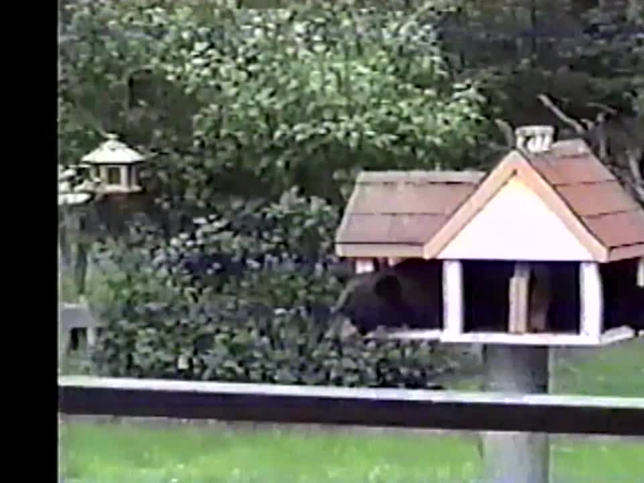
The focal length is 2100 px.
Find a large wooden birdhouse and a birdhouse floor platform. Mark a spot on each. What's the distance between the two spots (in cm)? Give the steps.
Large wooden birdhouse: at (514, 245), depth ~ 360.2 cm
Birdhouse floor platform: at (516, 339), depth ~ 364.5 cm
Difference in the image plane ~ 16.3 cm
Depth difference = 364.5 - 360.2 = 4.3 cm
Total distance = sqrt(difference in the image plane**2 + depth difference**2) = sqrt(16.3**2 + 4.3**2) = 16.9 cm
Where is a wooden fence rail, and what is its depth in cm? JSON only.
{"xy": [428, 406], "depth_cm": 357.9}
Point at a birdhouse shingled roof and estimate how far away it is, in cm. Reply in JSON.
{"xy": [467, 192], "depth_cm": 361.1}
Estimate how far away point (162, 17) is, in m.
3.650
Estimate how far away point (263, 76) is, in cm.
368.4
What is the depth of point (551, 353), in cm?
361.6
